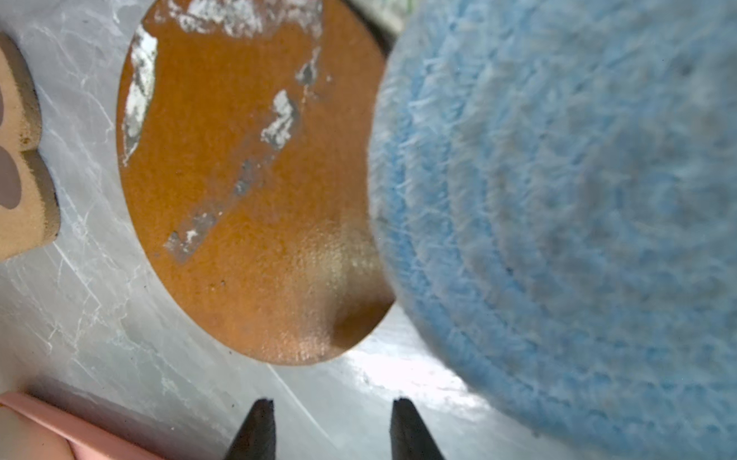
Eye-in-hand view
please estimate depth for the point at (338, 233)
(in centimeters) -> 10.0
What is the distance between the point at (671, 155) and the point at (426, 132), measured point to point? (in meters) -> 0.042
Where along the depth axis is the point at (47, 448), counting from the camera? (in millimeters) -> 214
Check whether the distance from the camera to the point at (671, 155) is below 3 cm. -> no
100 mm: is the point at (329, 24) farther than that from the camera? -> no
